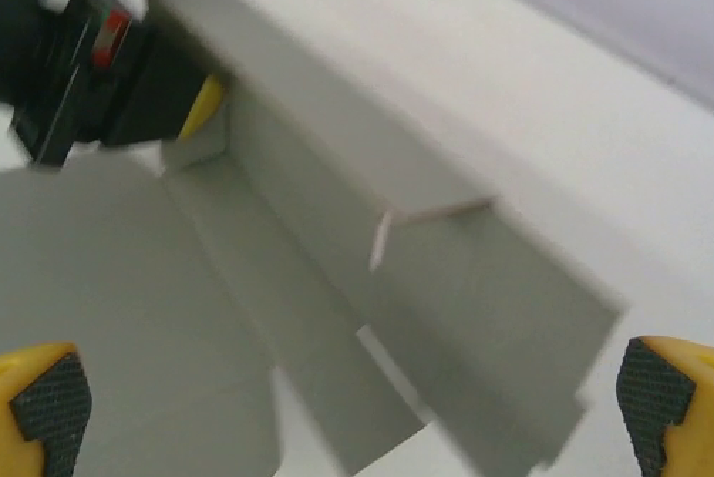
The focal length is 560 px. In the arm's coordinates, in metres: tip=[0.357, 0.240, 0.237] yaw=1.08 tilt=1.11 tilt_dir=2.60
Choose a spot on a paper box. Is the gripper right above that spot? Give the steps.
Paper box: at (322, 288)
Spot straight below the gripper: below the image
Offset right in the image ≈ 0.003 m
Offset up in the image ≈ 0.103 m
Image right, in the arm's axes = (cos(yaw), sin(yaw)) = (cos(1.08), sin(1.08)) = (0.471, 0.882)
Image up, in the arm's axes = (-sin(yaw), cos(yaw)) = (-0.882, 0.471)
Move = offset right × image right + offset up × image up = 0.003 × (0.471, 0.882) + 0.103 × (-0.882, 0.471) = (-0.089, 0.051) m
Goal = tip + move = (0.357, 0.240) + (-0.089, 0.051) = (0.268, 0.291) m
Distance to move = √((-0.089)² + 0.051²) = 0.103 m
Lined up (within 0.02 m)? 0.103 ≥ 0.02, so no
